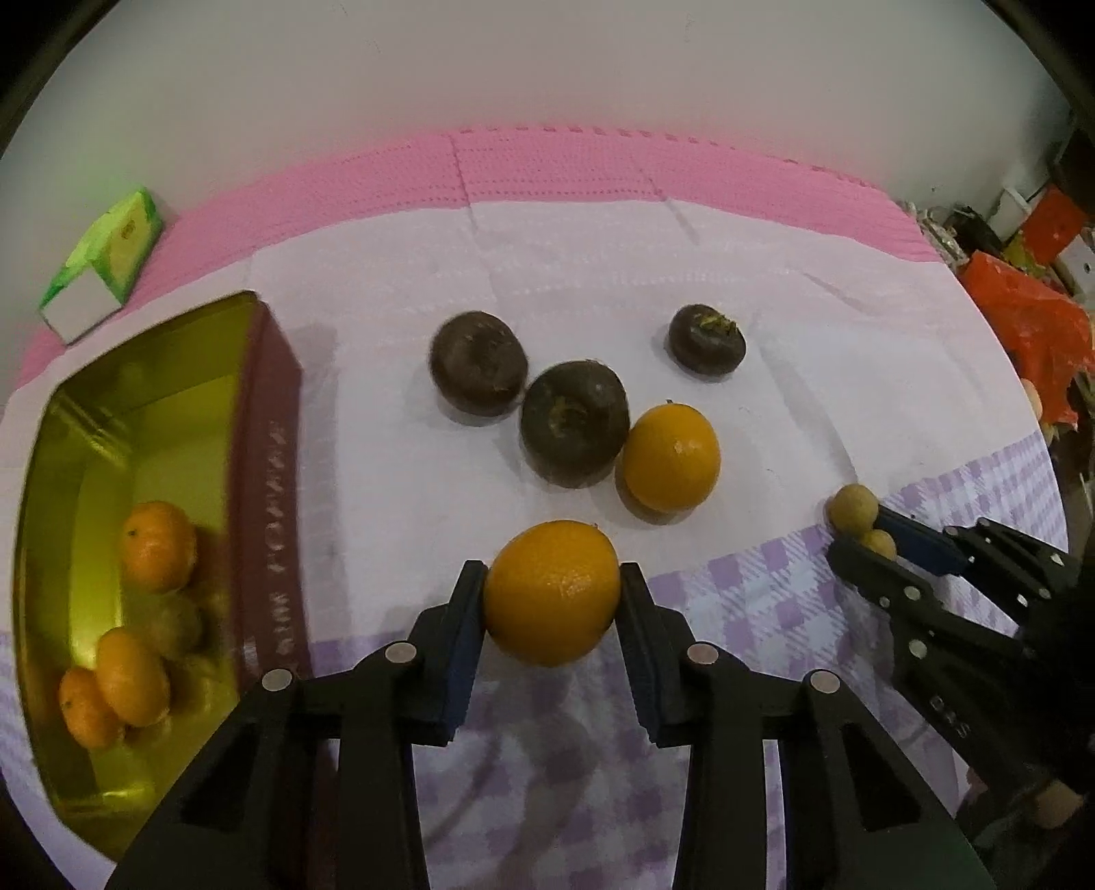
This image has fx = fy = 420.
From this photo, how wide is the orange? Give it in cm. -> 3.4 cm.
